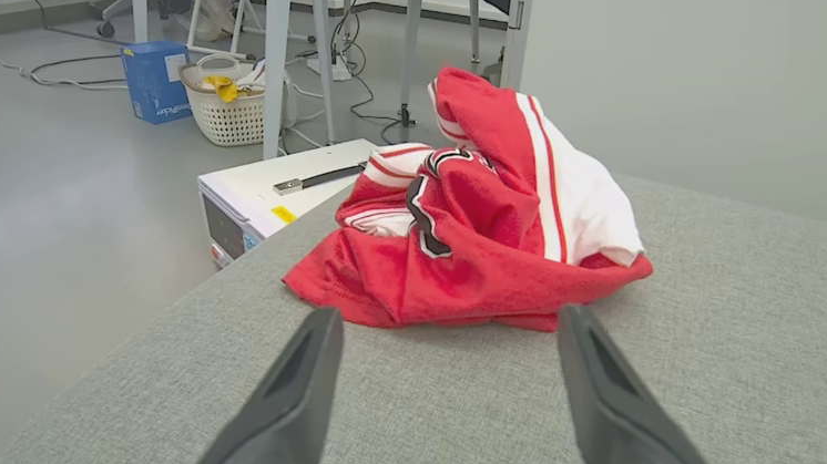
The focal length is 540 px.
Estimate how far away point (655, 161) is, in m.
0.670
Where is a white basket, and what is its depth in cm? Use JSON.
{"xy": [230, 120], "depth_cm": 120.6}
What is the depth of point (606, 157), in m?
0.697
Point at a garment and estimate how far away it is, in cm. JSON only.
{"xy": [486, 236], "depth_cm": 25.9}
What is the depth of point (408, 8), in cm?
138.4
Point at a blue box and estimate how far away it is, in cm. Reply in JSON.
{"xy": [155, 59], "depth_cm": 126.7}
